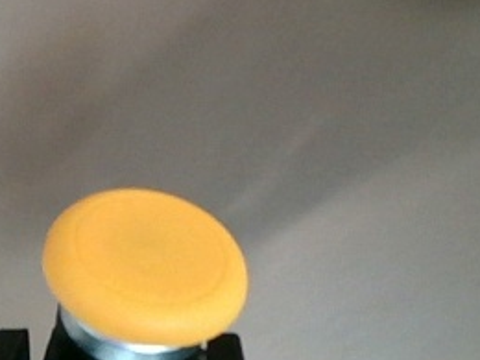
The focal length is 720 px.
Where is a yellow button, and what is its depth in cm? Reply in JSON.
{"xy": [141, 263], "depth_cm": 13.0}
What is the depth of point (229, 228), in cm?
20.7
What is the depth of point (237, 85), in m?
0.19
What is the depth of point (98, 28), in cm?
17.3
